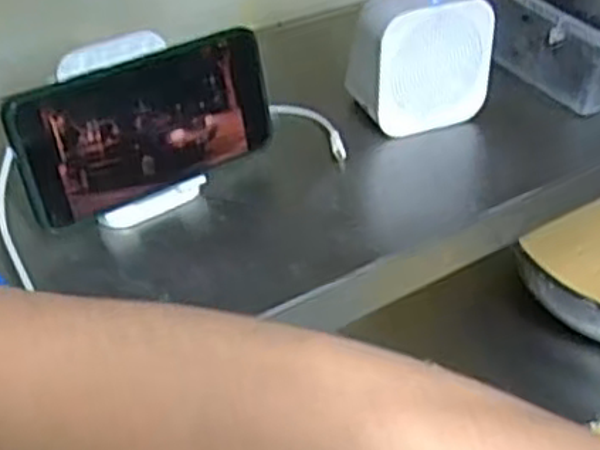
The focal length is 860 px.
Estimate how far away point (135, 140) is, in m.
0.501
